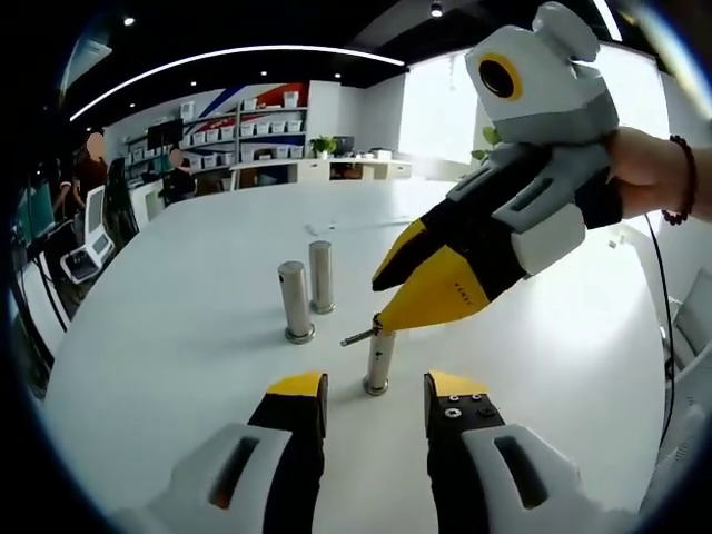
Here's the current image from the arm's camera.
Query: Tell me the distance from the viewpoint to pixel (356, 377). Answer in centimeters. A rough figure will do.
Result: 16
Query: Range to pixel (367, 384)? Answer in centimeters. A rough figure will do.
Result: 15
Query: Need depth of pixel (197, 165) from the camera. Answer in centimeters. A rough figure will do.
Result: 373
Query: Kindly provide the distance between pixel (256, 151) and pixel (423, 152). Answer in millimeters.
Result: 3508
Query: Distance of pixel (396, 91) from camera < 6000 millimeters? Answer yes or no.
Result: yes
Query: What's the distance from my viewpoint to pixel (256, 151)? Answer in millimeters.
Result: 4228
